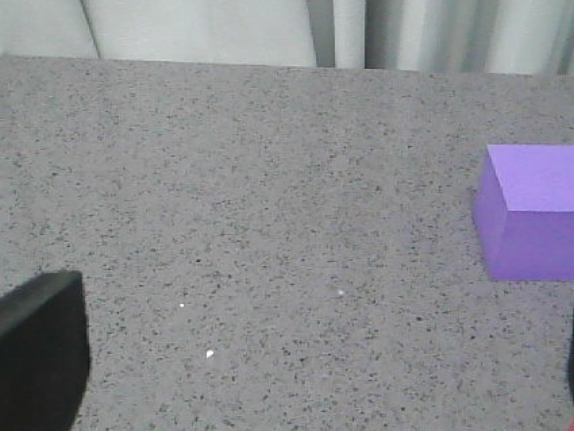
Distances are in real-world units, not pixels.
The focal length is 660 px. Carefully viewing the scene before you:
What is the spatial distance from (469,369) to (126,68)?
39.5cm

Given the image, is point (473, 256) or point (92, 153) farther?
point (92, 153)

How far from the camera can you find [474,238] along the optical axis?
1.423ft

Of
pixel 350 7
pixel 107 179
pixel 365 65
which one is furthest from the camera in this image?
pixel 365 65

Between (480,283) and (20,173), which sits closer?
(480,283)

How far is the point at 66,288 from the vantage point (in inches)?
3.60

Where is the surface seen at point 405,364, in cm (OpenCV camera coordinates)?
(6.5, 8.1, 36.8)

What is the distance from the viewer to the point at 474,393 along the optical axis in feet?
1.16

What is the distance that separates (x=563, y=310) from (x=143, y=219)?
0.27m

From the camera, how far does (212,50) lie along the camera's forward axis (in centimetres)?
59.3

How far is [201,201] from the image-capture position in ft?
1.53

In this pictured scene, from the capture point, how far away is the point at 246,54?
591mm

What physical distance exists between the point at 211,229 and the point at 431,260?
5.73 inches

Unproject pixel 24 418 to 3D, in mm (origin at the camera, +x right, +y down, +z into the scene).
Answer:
(-31, 24, 83)

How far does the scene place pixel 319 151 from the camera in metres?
0.50

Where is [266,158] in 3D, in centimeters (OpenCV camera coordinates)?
(-1.5, -4.3, 49.8)

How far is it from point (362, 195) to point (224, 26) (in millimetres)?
215

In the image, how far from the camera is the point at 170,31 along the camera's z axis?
22.99 inches

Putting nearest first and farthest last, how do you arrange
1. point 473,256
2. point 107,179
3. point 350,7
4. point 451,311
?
1. point 451,311
2. point 473,256
3. point 107,179
4. point 350,7

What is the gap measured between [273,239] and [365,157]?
0.11m

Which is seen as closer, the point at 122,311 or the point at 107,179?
the point at 122,311

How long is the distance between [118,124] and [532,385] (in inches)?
14.00

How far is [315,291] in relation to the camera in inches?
15.97
